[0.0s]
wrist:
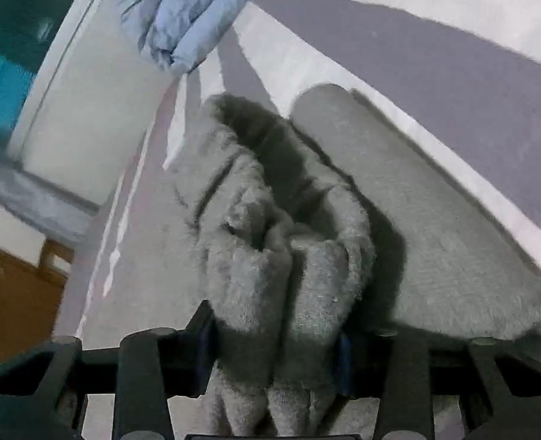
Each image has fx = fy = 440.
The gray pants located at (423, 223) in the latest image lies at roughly 12.7 cm from the camera.
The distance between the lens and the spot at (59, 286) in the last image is 194.9 cm.
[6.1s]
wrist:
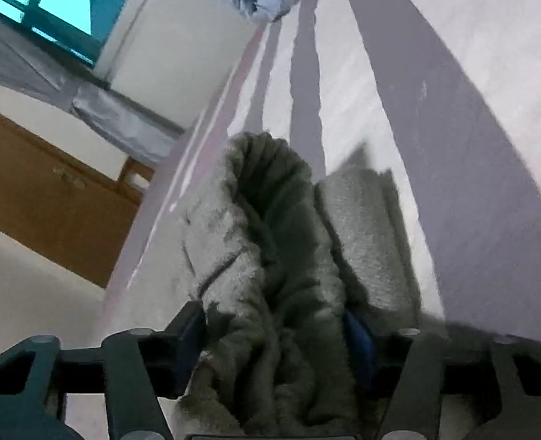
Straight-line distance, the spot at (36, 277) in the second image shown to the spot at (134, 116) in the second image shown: 129.5 cm.
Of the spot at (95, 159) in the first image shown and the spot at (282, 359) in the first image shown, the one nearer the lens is the spot at (282, 359) in the first image shown.
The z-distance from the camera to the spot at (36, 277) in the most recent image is 238.3 cm.
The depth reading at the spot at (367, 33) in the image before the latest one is 25.2 cm.
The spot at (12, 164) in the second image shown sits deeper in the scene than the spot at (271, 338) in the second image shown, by 190.1 cm.
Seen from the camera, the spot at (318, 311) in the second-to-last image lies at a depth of 11.7 cm.
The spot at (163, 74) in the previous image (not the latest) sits 162.4 cm from the camera.
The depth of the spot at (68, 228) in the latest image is 225.5 cm.
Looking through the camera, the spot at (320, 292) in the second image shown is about 12.6 cm away.
